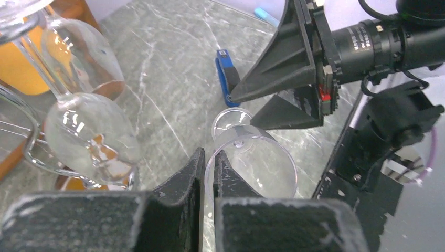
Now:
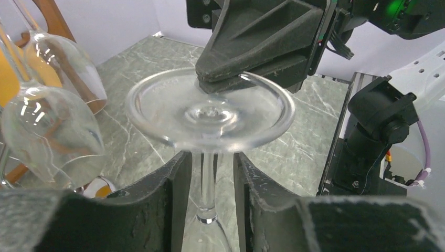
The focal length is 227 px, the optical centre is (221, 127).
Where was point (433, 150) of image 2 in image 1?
[439, 149]
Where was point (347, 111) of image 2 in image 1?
[363, 97]
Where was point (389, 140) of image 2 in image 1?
[400, 145]
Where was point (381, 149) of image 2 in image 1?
[389, 148]
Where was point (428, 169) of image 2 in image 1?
[429, 169]
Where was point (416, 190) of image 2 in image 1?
[414, 187]
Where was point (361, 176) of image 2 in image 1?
[364, 170]
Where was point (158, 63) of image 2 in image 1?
[170, 20]
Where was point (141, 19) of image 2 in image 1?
out of view
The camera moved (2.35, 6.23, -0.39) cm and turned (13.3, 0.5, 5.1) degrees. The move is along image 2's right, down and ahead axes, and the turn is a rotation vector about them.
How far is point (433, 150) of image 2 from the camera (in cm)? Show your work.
Match in image 1: (439, 149)
Lens distortion: small
With the camera's turn undone = (439, 149) rotated by (-13.3, -0.5, -5.1) degrees = (447, 183)
Parallax in y = 183 - 150 = 33 px
Pixels from centre = 183 - 127 = 56 px
Depth = (focal length * move down - pixels from centre * move ahead) / parallax = (227 * 6.23 - 56 * (-0.39)) / 33 = (1414.21 - (-21.84)) / 33 = 1436.05 / 33 = 43.5 cm
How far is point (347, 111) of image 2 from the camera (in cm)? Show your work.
Match in image 1: (363, 97)
Lens distortion: small
With the camera's turn undone = (363, 97) rotated by (-13.3, -0.5, -5.1) degrees = (358, 138)
Parallax in y = 138 - 111 = 27 px
Pixels from centre = 138 - 127 = 11 px
Depth = (focal length * move down - pixels from centre * move ahead) / parallax = (227 * 6.23 - 11 * (-0.39)) / 27 = (1414.21 - (-4.29)) / 27 = 1418.5 / 27 = 52.5 cm
